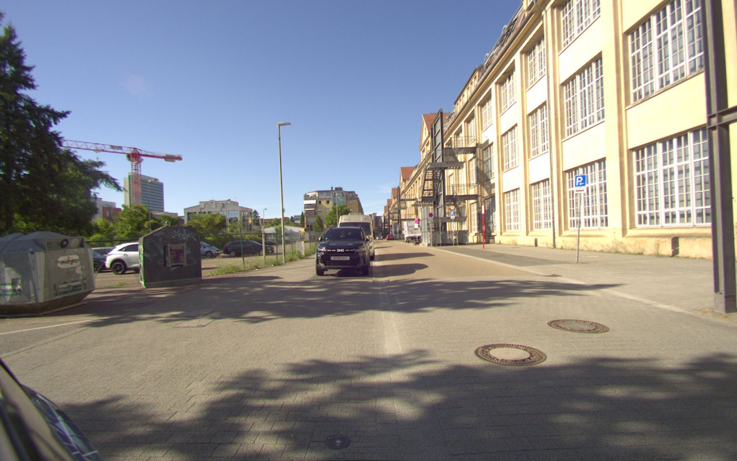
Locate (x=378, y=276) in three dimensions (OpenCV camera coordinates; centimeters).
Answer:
(53, 156, 1298)

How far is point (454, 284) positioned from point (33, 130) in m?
44.0

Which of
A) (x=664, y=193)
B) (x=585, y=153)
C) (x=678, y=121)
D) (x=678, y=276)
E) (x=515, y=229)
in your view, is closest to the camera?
(x=678, y=276)

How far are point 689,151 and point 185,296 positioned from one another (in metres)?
17.8

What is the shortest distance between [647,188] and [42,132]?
48.5 metres

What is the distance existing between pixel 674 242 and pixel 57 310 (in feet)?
63.8

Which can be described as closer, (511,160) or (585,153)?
(585,153)

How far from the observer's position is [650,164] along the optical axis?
673 inches

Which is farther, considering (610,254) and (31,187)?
(31,187)

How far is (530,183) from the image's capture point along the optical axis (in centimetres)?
2947

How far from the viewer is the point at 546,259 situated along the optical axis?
54.2 feet

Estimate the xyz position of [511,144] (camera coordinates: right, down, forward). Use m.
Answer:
(13.09, -7.21, 33.66)

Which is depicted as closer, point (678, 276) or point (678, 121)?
point (678, 276)

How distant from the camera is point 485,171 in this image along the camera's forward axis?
136 feet

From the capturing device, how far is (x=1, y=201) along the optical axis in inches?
1279

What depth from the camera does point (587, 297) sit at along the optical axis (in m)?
7.47

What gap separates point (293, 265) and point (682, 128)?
16.6 m

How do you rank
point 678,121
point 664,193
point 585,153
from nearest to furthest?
1. point 678,121
2. point 664,193
3. point 585,153

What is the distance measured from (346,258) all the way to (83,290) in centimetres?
683

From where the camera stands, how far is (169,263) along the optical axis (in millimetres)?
11656

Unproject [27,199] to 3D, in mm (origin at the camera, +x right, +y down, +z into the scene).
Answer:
(-30271, -2594, 34553)

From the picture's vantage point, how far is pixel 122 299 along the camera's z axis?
9164mm

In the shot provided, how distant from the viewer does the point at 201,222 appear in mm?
76255
